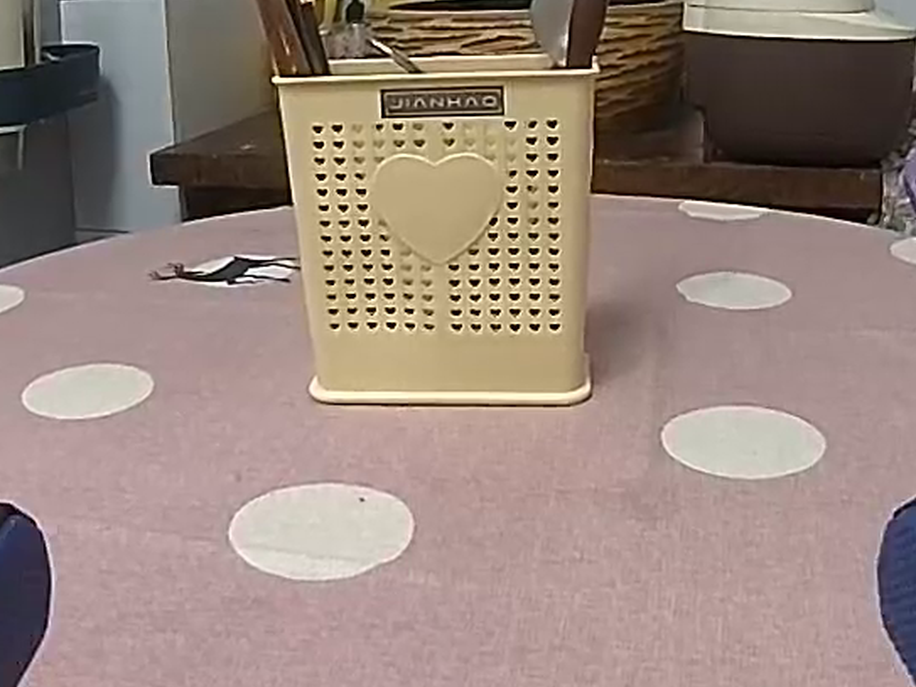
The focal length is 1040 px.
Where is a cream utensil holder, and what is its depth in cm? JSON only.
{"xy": [447, 184], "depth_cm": 45.3}
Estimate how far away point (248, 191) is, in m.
1.167
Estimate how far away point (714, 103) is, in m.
0.978
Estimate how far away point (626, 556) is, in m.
0.349
